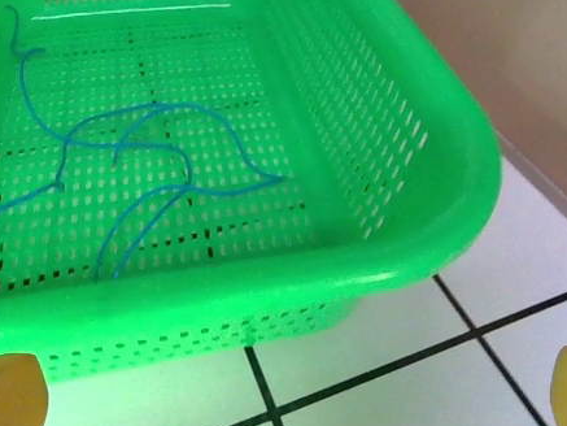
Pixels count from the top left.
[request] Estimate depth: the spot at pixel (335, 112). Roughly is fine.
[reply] 281 millimeters.
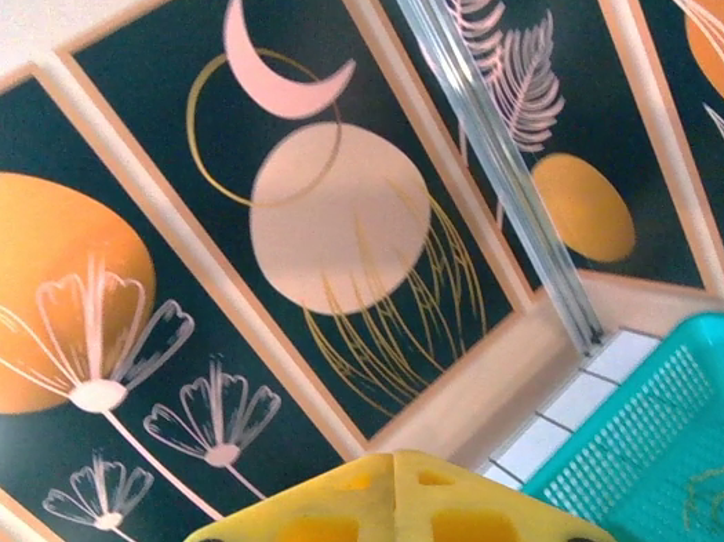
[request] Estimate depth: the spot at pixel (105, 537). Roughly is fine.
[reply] 660 millimeters.
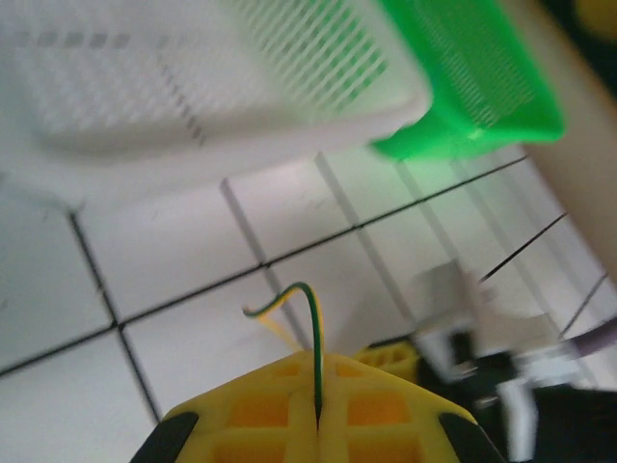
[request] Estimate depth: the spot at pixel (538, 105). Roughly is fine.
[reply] 441 millimeters.
